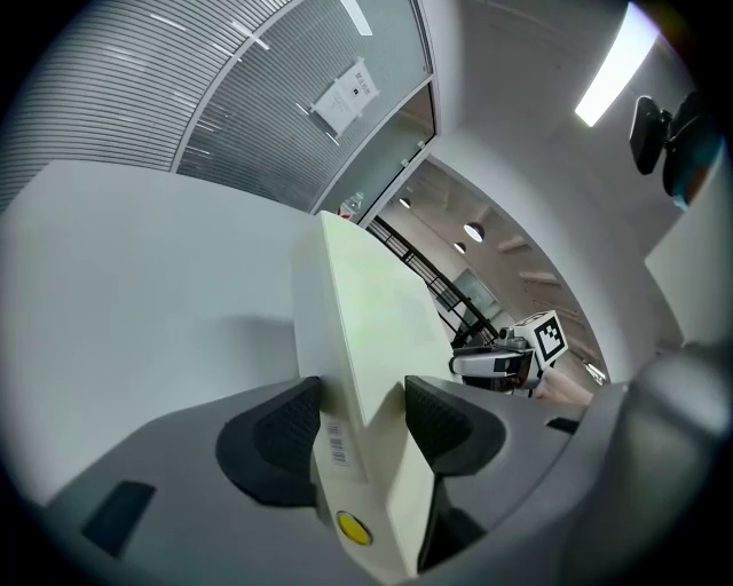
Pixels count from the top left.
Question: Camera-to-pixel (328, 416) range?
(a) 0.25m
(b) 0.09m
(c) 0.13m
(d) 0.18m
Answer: b

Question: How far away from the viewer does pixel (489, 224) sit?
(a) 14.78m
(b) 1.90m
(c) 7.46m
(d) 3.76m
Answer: d

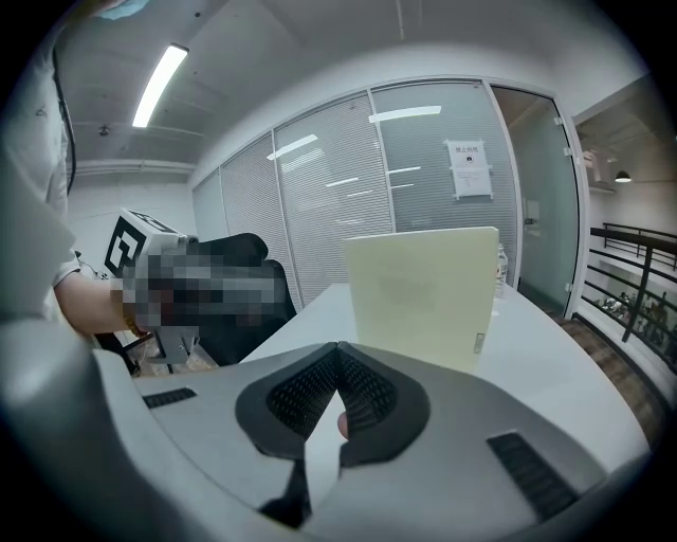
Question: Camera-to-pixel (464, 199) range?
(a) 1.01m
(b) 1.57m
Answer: a

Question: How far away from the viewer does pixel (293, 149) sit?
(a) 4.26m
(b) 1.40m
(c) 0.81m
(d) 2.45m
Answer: b

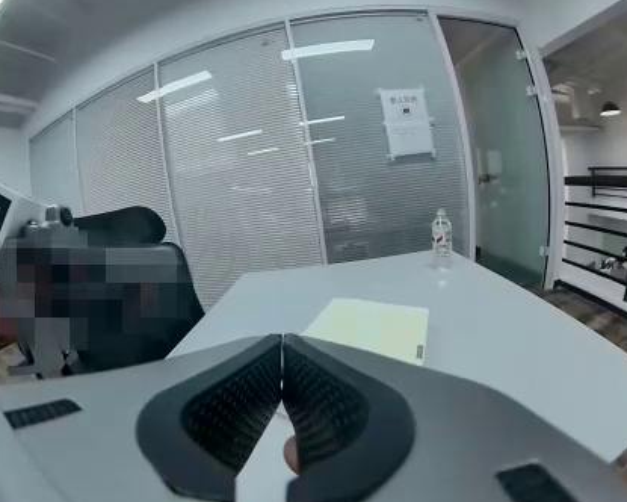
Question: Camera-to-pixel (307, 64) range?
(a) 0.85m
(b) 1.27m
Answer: b

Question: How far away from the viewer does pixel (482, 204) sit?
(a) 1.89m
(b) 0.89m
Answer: a

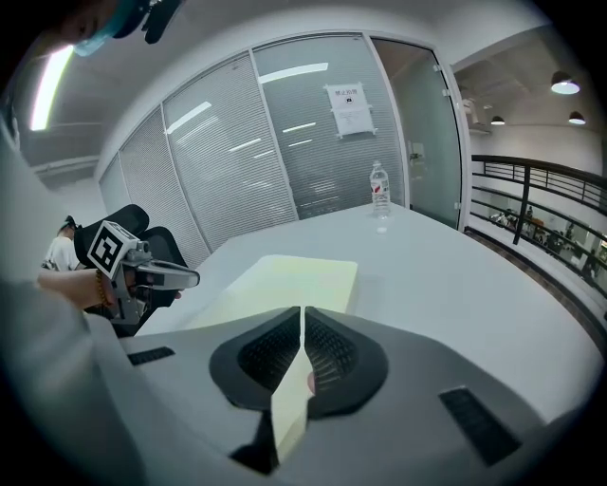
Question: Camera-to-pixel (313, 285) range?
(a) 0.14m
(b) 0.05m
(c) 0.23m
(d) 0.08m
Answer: c

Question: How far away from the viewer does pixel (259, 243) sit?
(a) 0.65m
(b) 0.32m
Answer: a

